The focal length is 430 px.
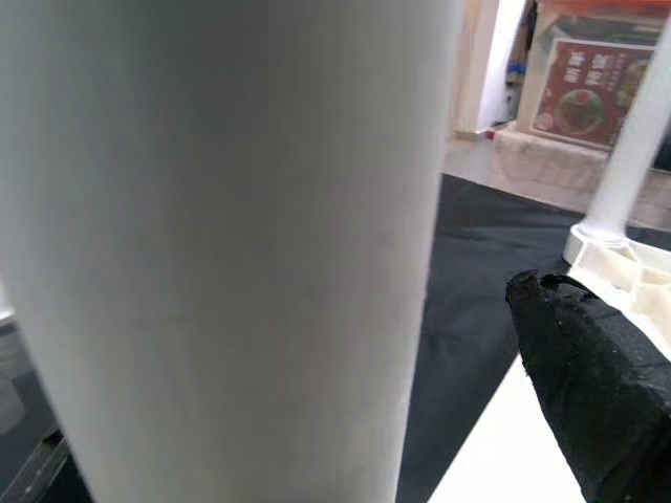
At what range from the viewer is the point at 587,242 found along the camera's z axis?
438mm

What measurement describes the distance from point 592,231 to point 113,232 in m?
0.497

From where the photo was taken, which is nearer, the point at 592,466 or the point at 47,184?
the point at 47,184

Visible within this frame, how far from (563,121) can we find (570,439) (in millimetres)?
957

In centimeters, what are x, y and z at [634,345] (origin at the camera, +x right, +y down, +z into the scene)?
(4.8, 1.6, 6.9)

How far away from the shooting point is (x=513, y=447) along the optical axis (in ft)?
0.832

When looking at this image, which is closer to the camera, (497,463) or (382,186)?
(382,186)

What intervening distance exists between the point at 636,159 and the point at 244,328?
47.4 centimetres

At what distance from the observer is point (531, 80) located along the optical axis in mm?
921

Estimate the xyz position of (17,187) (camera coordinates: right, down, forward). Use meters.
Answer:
(-0.032, -0.006, 0.043)

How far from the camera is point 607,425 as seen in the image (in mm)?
65

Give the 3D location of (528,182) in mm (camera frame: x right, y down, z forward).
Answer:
(413, -141, 912)

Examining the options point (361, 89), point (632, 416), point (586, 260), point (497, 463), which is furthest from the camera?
point (586, 260)

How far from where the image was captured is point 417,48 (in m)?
0.038

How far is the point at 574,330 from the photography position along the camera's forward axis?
7.6 cm

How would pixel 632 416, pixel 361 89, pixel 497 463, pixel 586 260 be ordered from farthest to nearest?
pixel 586 260, pixel 497 463, pixel 632 416, pixel 361 89

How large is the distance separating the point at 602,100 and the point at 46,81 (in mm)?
987

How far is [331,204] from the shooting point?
41 millimetres

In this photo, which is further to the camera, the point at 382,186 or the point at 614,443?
the point at 614,443

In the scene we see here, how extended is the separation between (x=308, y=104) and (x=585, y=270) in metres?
0.483

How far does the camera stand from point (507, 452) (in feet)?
0.823

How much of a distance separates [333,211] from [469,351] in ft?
1.174

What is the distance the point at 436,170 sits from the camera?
4.6 centimetres
